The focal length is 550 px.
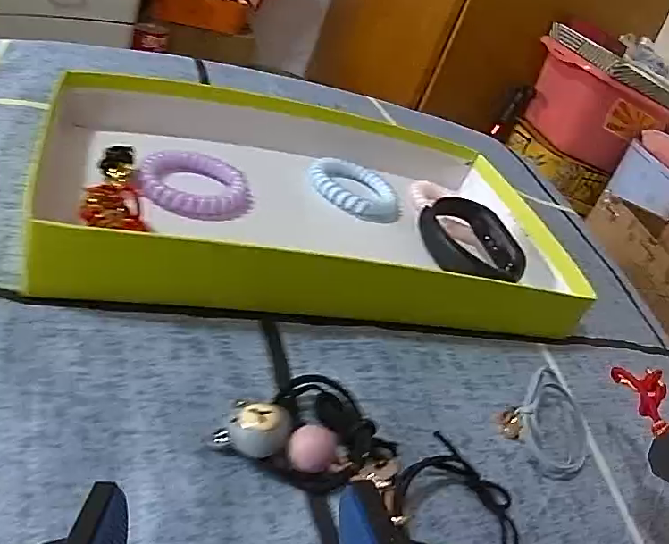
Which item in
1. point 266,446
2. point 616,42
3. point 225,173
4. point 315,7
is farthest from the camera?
point 315,7

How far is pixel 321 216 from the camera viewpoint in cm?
28.6

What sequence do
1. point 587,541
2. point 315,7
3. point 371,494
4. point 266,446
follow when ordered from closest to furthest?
point 371,494, point 266,446, point 587,541, point 315,7

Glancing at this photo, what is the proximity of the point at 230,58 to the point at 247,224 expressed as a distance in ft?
4.930

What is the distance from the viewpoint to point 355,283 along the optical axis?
0.215m

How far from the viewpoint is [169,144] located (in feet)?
0.967

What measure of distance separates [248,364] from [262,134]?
176 mm

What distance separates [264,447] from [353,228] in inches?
6.07

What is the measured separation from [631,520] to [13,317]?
27.3cm

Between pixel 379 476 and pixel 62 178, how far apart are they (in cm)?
19.0

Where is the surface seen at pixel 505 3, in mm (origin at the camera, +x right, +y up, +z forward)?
(387, 581, 1047)

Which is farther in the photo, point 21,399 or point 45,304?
point 45,304

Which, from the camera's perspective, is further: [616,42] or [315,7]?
[315,7]

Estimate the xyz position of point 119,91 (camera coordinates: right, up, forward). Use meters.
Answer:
(-0.114, 0.104, 0.278)

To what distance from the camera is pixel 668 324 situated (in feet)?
2.252

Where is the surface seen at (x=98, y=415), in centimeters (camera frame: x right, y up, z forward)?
(-7.1, -4.3, 15.0)

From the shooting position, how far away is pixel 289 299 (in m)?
0.210

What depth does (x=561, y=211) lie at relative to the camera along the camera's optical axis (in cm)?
46.7

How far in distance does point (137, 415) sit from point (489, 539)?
12.9cm

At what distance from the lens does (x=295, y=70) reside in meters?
1.886

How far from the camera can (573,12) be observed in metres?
1.077

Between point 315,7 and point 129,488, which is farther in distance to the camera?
point 315,7

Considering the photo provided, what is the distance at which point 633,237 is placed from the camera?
0.752m
